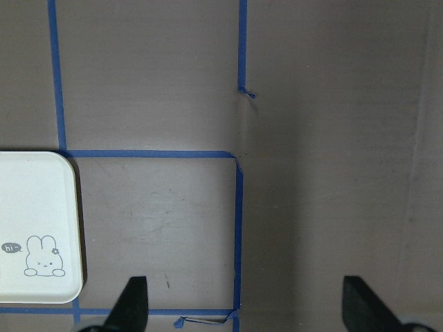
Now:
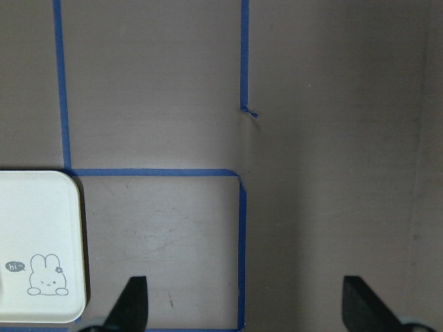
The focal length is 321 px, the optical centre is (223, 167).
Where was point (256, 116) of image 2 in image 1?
[254, 97]
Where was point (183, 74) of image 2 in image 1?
[180, 53]
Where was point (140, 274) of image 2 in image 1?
[136, 256]
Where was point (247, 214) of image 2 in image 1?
[244, 196]
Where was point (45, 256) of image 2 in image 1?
[41, 238]
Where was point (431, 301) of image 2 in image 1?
[425, 282]
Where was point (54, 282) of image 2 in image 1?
[50, 263]
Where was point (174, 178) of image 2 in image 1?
[170, 160]
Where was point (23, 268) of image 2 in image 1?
[19, 250]
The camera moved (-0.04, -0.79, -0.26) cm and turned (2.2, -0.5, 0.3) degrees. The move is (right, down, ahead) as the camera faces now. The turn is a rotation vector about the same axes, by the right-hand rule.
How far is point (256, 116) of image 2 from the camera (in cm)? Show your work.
Match in image 1: (254, 97)
Lens distortion: small
With the camera's turn undone = (254, 97) rotated by (-2.2, 0.5, -0.3) degrees = (256, 110)
Shift in y = 110 − 116 = -6 px, too small to triangulate
Estimated depth ≈ 42.9 cm
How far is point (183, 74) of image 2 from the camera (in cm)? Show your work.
Match in image 1: (180, 53)
Lens distortion: small
With the camera's turn undone = (180, 53) rotated by (-2.2, 0.5, -0.3) degrees = (183, 67)
Shift in y = 67 − 74 = -7 px, too small to triangulate
Estimated depth ≈ 42.2 cm
